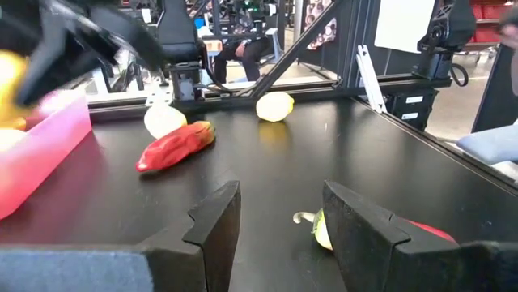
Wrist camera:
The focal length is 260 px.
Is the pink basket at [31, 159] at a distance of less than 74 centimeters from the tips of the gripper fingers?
yes

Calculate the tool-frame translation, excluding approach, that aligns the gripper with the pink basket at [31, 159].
28.1 centimeters to the left, then 6.1 centimeters down

